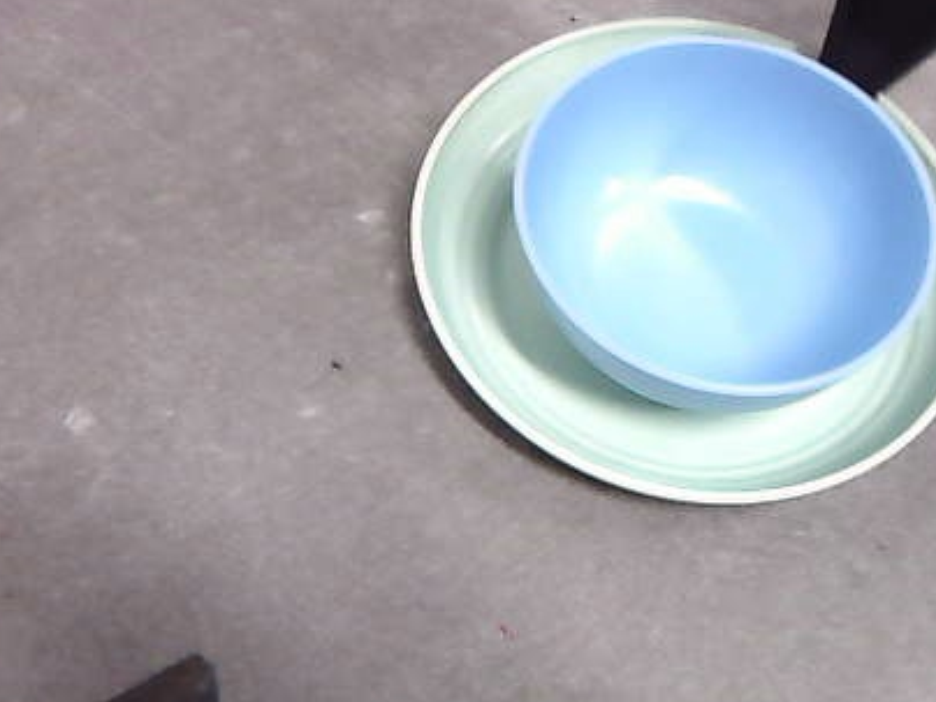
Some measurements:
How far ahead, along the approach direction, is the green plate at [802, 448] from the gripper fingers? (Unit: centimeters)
Only counting the approach direction, the green plate at [802, 448] is forward of the fingertip plane by 22.5 cm.
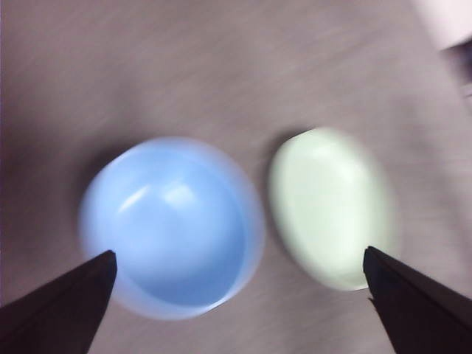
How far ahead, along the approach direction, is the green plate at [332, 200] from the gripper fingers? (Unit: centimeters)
Only counting the approach direction, the green plate at [332, 200] is forward of the fingertip plane by 28.8 cm.
